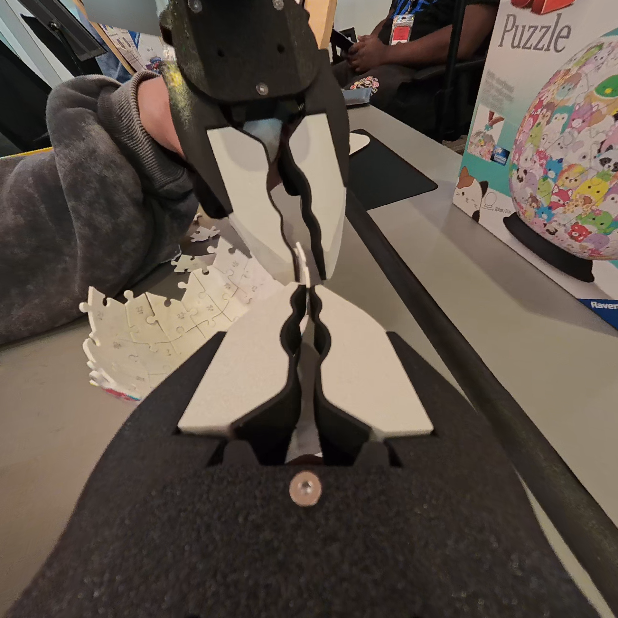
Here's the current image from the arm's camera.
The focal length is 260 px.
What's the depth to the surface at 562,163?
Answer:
About 6.7 inches
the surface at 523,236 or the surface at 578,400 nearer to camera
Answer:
The surface at 578,400
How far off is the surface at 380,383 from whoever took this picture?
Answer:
About 3.0 inches
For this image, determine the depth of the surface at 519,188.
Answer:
About 8.0 inches
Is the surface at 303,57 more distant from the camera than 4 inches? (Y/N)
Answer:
Y
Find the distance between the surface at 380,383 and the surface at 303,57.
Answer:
About 6.6 inches
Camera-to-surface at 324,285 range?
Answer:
About 9.6 inches
